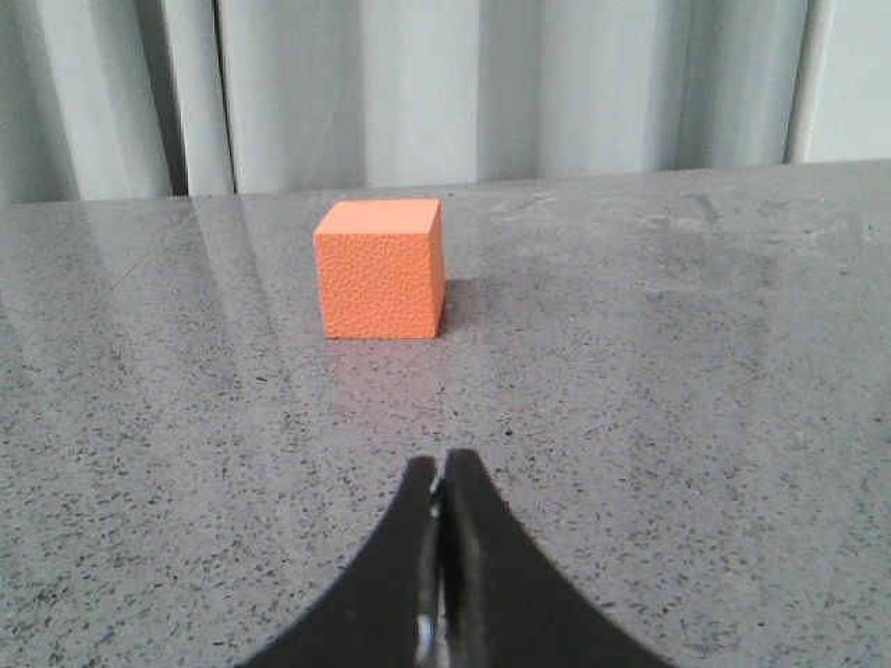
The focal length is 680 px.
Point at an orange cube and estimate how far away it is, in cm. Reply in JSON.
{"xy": [379, 247], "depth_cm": 34.3}
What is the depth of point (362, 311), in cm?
36.0
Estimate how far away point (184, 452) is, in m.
0.281
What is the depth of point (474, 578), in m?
0.077
